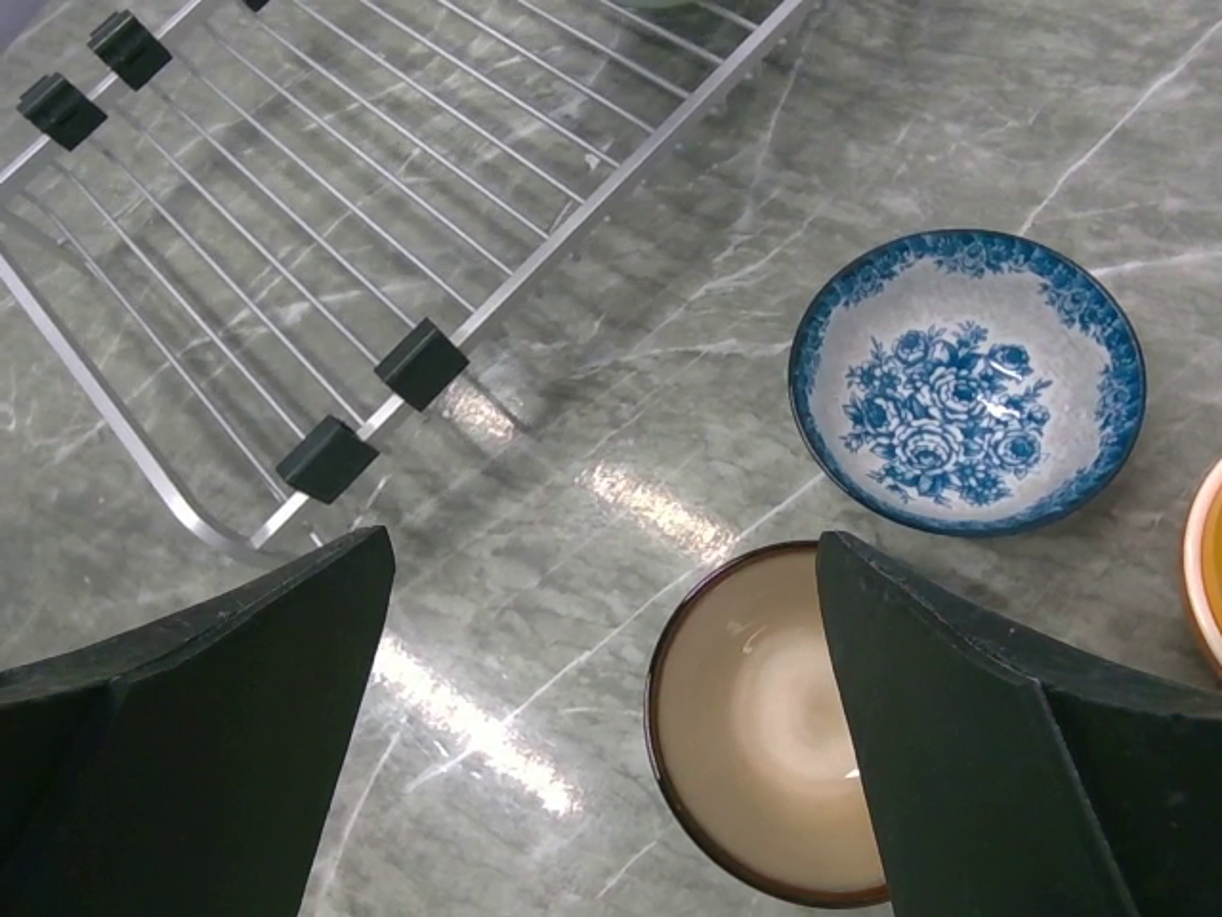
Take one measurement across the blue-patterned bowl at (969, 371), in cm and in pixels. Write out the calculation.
True size ≈ 11.8 cm
Edges: (789, 383), (1144, 383)
Apparent size = 1144 − 789 = 355 px
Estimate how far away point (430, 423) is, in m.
0.377
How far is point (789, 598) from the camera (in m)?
0.270
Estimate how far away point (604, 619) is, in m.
0.326
